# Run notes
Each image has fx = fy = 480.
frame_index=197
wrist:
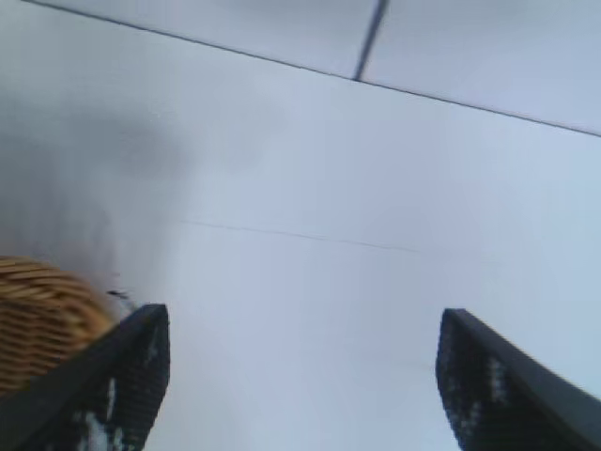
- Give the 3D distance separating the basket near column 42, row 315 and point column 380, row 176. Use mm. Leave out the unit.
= 232
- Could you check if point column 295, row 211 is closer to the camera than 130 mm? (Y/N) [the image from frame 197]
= N
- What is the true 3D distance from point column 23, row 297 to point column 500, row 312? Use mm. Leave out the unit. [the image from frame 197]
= 299
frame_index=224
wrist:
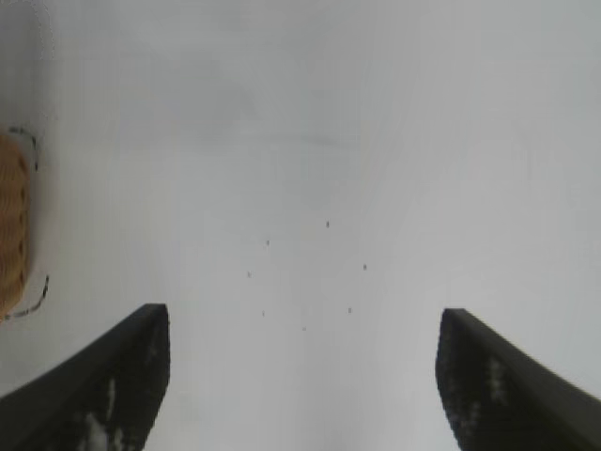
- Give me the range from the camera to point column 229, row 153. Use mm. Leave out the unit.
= 353
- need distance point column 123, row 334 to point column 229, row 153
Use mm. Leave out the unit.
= 262
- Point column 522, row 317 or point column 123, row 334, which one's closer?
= point column 123, row 334
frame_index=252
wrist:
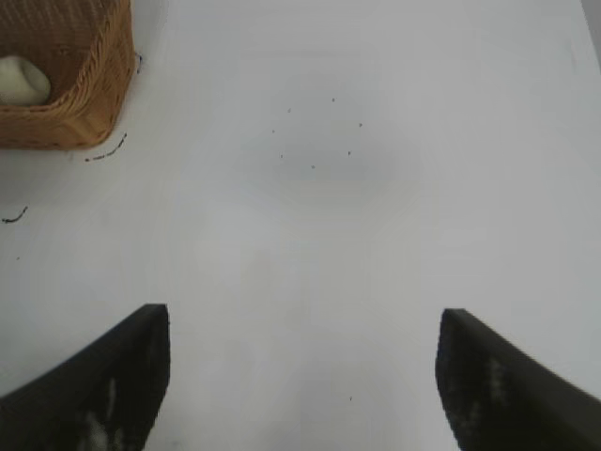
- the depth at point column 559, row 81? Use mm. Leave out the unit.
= 520
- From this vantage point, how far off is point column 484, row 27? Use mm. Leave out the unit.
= 585
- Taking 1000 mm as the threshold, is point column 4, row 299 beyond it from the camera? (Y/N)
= N
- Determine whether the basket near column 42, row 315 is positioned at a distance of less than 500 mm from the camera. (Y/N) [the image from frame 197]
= Y
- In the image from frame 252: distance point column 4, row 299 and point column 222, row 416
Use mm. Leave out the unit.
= 209
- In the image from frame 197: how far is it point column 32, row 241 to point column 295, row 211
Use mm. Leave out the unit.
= 168
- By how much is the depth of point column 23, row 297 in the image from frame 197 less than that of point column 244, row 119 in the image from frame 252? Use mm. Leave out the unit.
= 211
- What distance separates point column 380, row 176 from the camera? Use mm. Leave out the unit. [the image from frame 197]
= 321
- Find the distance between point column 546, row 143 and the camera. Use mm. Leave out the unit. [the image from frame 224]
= 368
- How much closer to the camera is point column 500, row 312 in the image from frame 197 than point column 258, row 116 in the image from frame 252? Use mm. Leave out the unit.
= 202
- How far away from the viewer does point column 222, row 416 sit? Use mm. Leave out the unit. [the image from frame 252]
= 329
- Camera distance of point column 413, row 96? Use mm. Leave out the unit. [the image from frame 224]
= 363
